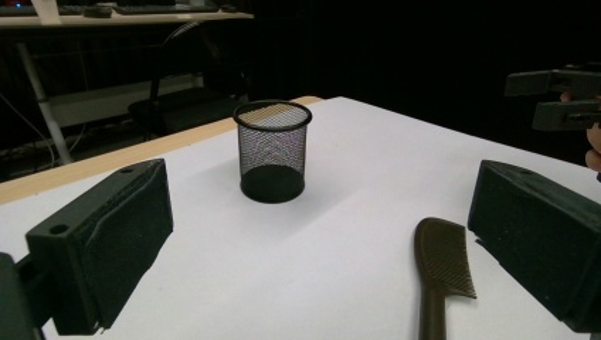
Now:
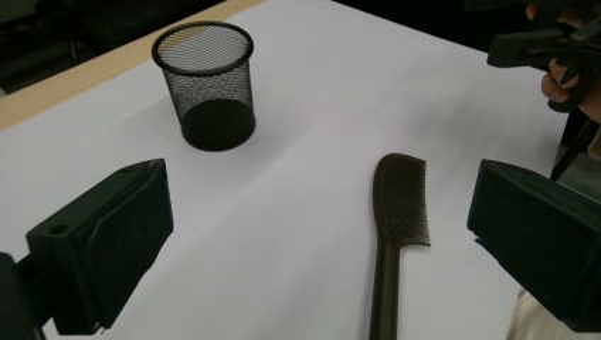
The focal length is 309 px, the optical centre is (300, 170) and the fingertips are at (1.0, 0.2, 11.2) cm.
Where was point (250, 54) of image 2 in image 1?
[309, 121]
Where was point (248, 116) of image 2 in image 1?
[300, 176]
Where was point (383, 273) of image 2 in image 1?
[428, 314]
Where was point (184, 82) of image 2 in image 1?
[253, 136]
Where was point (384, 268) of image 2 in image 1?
[429, 309]
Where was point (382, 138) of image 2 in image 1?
[421, 205]
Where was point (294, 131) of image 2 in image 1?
[340, 193]
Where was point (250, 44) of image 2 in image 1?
[309, 115]
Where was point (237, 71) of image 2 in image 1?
[297, 132]
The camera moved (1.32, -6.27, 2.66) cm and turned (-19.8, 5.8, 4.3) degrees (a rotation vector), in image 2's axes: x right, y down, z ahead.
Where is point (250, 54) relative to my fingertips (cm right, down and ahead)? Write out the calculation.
In image 1: (309, 121)
Lens distortion: small
Corrected for the turn = (309, 121) rotated by (19.8, -5.8, -4.3) degrees = (268, 0)
Disparity in y = 0 - 54 = -54 px
Pixels from centre = 0 - 170 = -170 px
Depth = (focal length * move down - pixels from centre * move ahead) / disparity = (309 * (-6.27) - (-170) * 2.66) / (-54) = (-1937.43 - (-452.2)) / (-54) = -1485.23 / (-54) = 27.5 cm
Right of the camera = (x - centre x) * depth / focal length = (250 - 300) * 27.5 / 309 = -4.4 cm
Down from the camera = (y - centre y) * depth / focal length = (54 - 170) * 27.5 / 309 = -10.3 cm
From the fingertips = (right, down, depth) - fingertips = (-4.4, -10.3, 27.5) - (1.0, 0.2, 11.2) = (-5.4, -10.5, 16.3) cm
If I closed now, would that point be between the fingertips? no
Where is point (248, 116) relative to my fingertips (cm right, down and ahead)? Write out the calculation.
In image 1: (300, 176)
Lens distortion: small
Corrected for the turn = (300, 176) rotated by (19.8, -5.8, -4.3) degrees = (264, 66)
Disparity in y = 66 - 116 = -50 px
Pixels from centre = 66 - 170 = -104 px
Depth = (focal length * move down - pixels from centre * move ahead) / disparity = (309 * (-6.27) - (-104) * 2.66) / (-50) = (-1937.43 - (-276.64)) / (-50) = -1660.79 / (-50) = 33.2 cm
Right of the camera = (x - centre x) * depth / focal length = (248 - 300) * 33.2 / 309 = -5.6 cm
Down from the camera = (y - centre y) * depth / focal length = (116 - 170) * 33.2 / 309 = -5.8 cm
From the fingertips = (right, down, depth) - fingertips = (-5.6, -5.8, 33.2) - (1.0, 0.2, 11.2) = (-6.6, -6.0, 22.0) cm
If I closed now, would that point be between the fingertips? no
